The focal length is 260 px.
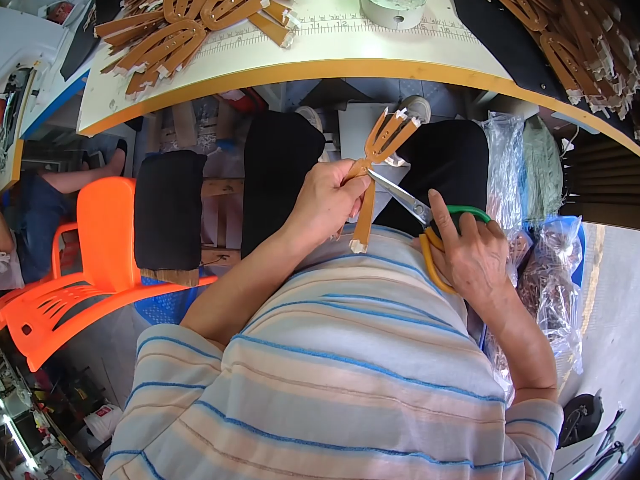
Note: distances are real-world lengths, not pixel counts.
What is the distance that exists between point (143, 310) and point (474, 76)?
144.8 centimetres

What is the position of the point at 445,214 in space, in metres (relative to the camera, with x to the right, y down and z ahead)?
(0.139, -0.028, 0.263)

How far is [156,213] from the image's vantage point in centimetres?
56.2

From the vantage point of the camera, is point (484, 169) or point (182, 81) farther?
point (484, 169)

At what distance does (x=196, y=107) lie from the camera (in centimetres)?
98.5

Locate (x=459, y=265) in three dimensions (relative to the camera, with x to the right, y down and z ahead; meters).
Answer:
(0.147, 0.026, 0.245)

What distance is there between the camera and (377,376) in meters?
0.172

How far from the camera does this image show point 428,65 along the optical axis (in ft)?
0.597

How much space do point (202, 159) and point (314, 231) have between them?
46.8 cm

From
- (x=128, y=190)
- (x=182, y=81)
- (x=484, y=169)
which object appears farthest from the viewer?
(x=128, y=190)

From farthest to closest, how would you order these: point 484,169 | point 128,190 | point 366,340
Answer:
point 128,190, point 484,169, point 366,340

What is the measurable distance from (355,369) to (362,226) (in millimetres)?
157

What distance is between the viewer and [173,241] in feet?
1.867

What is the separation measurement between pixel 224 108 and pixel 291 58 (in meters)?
0.867

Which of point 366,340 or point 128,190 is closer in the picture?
point 366,340

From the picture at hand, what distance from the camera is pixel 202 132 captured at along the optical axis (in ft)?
3.237

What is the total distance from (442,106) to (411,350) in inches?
38.27

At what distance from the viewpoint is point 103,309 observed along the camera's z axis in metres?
0.494

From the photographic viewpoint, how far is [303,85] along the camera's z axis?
3.014 feet

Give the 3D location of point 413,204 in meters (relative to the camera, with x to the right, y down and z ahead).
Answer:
(0.107, -0.040, 0.284)

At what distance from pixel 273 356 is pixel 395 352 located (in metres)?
0.092

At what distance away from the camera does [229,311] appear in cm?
26.2
